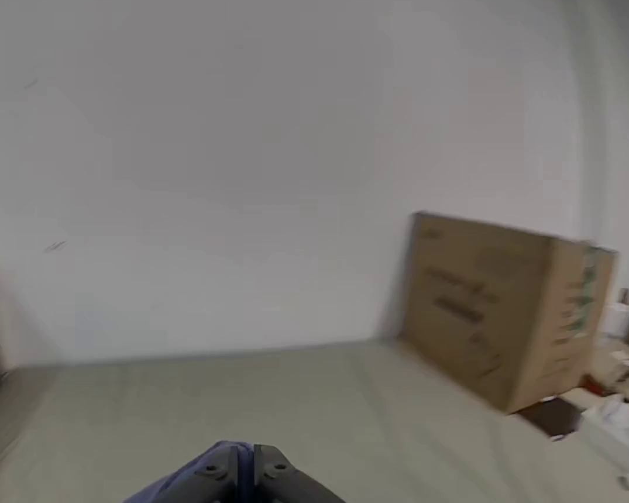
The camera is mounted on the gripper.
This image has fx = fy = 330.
Q1. Report the depth value at pixel (190, 348). Round it.
A1. Pixel (190, 348) sits about 1.02 m away.

Q2. What's the z-distance of pixel (244, 328) from the camera? Round it.
A2. Looks like 1.09 m.

Q3. is pixel (399, 232) nearer to camera compared to pixel (329, 76)
Reply YES or NO.
A3. NO

Q4. What's the camera's distance to pixel (488, 479)? Round it.
A4. Somewhere near 0.54 m.

Q5. How far would I have to move to get from pixel (190, 348) to pixel (245, 221) in a straight line? Round it.
A5. Close to 0.47 m.

Q6. Along the viewing direction, how far away is pixel (245, 221)? Round it.
A6. Maybe 1.04 m.

Q7. How far is it from pixel (319, 109) over to pixel (488, 479)? Round it.
A7. Estimated: 1.14 m.

